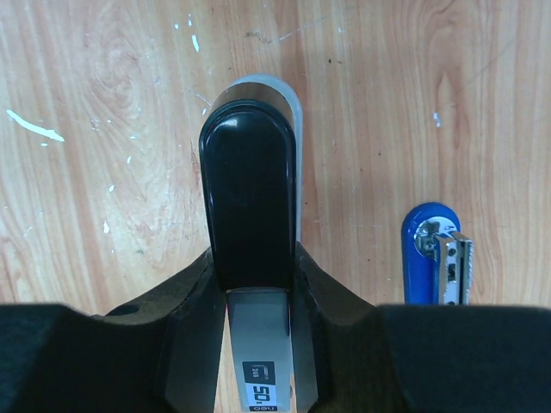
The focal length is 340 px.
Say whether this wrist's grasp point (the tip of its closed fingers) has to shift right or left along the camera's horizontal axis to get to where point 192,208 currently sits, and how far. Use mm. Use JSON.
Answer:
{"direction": "left", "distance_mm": 45}

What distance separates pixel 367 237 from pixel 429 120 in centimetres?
8.4

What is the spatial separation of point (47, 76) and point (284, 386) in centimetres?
20.9

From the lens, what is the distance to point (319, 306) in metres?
0.08

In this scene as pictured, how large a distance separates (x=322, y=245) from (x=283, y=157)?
13.5 cm

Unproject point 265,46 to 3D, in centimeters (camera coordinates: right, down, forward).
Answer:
(-0.4, -9.1, 19.3)

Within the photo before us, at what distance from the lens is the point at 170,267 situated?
22.0cm

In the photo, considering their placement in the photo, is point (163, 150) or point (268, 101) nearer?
point (268, 101)

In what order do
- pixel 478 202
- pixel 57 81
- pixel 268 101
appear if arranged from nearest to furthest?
1. pixel 268 101
2. pixel 57 81
3. pixel 478 202

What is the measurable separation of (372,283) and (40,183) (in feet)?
0.73

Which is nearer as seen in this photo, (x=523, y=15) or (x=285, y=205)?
(x=285, y=205)

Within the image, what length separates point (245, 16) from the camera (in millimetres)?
189

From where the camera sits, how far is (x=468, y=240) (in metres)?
0.19

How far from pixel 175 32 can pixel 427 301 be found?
23.0 cm

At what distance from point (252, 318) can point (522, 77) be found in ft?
0.71

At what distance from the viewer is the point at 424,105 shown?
20.5cm

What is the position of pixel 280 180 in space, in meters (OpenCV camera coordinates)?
(0.002, -0.007, 0.100)

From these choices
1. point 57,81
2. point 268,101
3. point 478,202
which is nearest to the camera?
point 268,101

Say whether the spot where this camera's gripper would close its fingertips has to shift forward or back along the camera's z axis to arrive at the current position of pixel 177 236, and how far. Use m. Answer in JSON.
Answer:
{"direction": "forward", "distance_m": 0.066}

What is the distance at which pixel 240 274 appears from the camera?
116 mm

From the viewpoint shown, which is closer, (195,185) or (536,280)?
(195,185)

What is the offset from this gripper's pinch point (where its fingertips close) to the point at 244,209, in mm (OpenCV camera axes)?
(-2, -18, -45)

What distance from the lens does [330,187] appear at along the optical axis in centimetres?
21.3

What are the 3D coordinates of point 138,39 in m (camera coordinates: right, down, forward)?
(-0.077, -0.094, 0.188)

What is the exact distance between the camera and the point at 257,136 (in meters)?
0.09

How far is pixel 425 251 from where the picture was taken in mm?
214

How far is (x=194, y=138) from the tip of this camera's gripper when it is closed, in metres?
0.09
